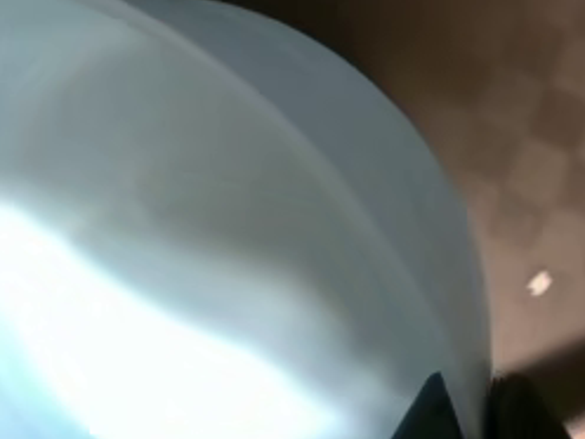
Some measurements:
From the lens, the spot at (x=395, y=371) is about 13 centimeters away.
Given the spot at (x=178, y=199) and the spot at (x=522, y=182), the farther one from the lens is the spot at (x=522, y=182).
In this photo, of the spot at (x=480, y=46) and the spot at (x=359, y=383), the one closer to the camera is the spot at (x=359, y=383).
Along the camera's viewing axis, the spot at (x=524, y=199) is 17 centimeters out.
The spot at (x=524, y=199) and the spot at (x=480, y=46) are 4 centimeters apart.
